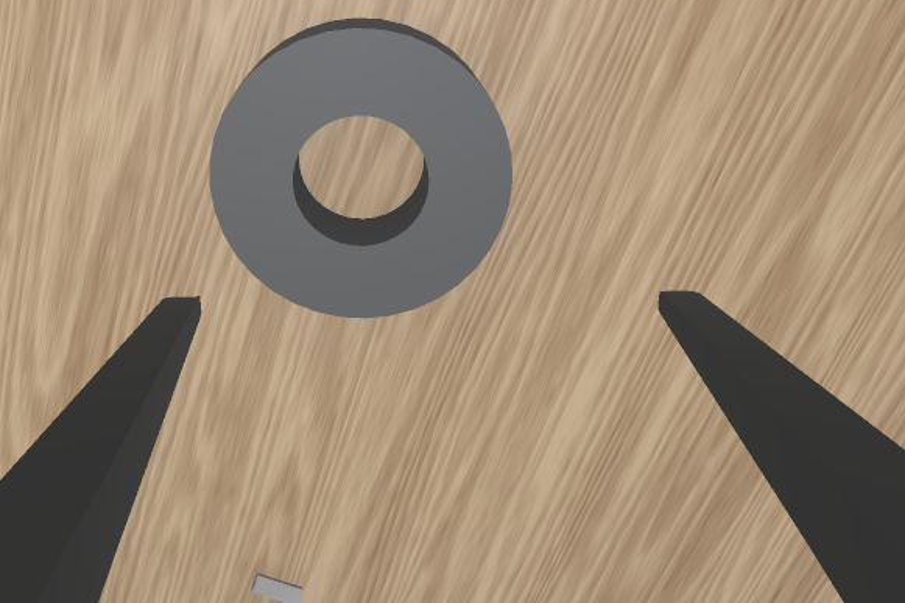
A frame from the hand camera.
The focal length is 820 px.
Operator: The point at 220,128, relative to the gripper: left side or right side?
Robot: left
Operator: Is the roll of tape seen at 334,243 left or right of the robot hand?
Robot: left
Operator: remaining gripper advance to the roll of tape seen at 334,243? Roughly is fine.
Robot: about 52 mm
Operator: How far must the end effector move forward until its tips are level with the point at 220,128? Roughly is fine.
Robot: about 52 mm
